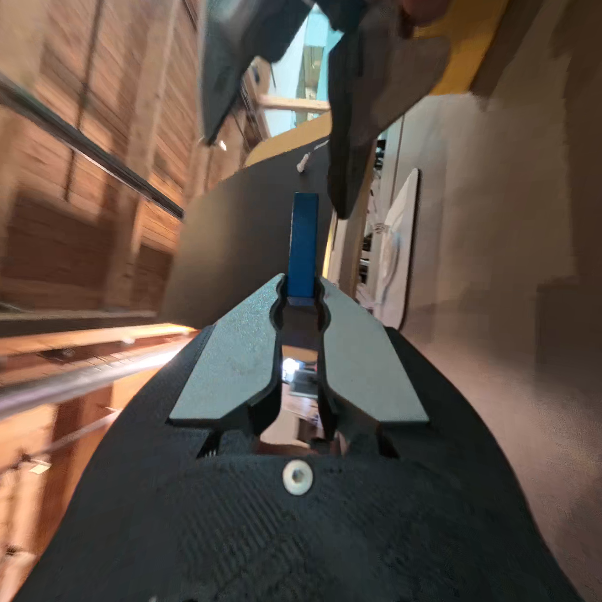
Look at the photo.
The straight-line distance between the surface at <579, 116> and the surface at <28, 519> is 4.3 m.
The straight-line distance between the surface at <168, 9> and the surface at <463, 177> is 4.8 m.
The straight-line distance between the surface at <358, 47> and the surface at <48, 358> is 3.2 m.
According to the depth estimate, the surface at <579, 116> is 0.1 m from the camera.
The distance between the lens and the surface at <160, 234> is 3.9 m.
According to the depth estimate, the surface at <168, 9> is 3.1 m from the camera.
